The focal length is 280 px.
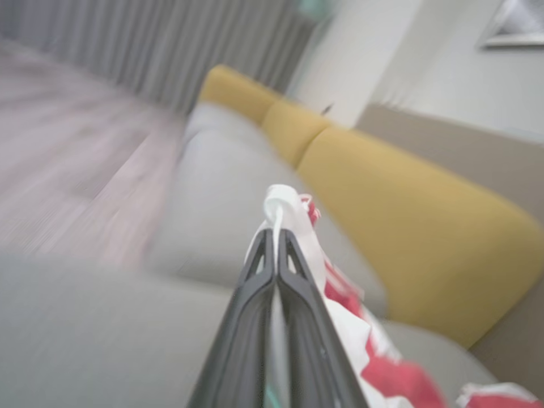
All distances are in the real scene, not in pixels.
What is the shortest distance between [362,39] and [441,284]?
81.12 inches

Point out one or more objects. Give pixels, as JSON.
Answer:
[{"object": "white hem", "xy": [283, 212]}]

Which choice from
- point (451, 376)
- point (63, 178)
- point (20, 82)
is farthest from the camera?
point (20, 82)

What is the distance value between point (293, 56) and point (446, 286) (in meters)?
3.371

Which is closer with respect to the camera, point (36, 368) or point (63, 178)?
point (36, 368)

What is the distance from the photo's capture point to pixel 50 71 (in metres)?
2.390

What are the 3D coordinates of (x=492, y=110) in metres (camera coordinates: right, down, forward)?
(1.046, -0.446, 1.287)

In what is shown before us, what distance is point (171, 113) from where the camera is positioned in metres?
3.040

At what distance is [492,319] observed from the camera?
2.378ft

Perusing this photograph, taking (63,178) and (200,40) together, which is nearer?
(63,178)

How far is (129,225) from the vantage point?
1.029m

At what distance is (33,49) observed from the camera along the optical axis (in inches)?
110.62

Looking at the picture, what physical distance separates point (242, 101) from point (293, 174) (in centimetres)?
149.9

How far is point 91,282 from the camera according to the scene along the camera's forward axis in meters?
0.302

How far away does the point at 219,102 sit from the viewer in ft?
8.424

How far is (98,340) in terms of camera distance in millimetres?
242

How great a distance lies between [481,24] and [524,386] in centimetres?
177.7

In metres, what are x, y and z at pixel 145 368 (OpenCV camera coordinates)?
(-0.112, 0.146, 0.236)
